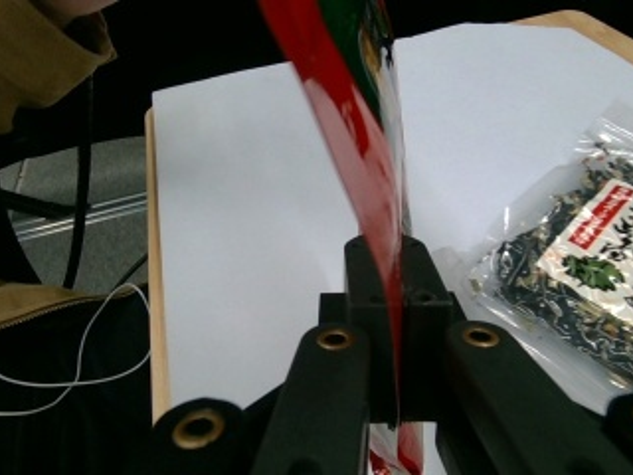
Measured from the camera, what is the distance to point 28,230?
4.542 feet

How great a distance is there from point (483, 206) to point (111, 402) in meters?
0.332

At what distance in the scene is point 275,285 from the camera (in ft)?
1.001

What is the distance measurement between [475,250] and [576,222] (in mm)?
71

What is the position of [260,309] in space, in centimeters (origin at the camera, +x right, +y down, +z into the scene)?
(-3.8, 4.9, 29.4)

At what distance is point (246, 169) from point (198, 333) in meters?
0.164

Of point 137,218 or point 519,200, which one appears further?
point 137,218

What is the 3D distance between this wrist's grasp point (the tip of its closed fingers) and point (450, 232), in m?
0.222

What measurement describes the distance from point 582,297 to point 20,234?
1556 mm

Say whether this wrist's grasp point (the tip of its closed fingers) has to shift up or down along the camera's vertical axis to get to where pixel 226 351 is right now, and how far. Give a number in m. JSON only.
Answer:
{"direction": "down", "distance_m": 0.064}

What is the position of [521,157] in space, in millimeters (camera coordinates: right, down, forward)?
(178, -70, 362)

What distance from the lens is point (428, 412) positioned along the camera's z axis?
0.266 ft

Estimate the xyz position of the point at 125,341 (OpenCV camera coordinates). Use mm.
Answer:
(-171, 93, 396)

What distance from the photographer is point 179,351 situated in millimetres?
281

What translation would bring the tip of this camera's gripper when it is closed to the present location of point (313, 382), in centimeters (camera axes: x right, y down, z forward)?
(-1.7, 1.2, -5.0)

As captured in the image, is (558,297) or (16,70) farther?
(16,70)

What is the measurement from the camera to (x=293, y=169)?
385mm

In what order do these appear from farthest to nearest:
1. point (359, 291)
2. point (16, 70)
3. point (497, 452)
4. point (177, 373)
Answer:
point (16, 70) > point (177, 373) > point (359, 291) > point (497, 452)

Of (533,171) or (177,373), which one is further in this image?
(533,171)

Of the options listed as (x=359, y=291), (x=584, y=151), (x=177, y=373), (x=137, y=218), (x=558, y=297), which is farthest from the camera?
(x=137, y=218)

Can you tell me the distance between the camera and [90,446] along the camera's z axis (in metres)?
0.318

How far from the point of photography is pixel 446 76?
0.461 metres

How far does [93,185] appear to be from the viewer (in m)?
1.511

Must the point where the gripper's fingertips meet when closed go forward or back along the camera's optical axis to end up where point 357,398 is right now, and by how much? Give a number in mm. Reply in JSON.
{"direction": "back", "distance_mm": 54}

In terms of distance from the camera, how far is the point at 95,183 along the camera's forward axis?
4.969 feet

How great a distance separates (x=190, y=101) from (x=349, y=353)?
468mm

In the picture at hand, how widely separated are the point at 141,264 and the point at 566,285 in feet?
3.859
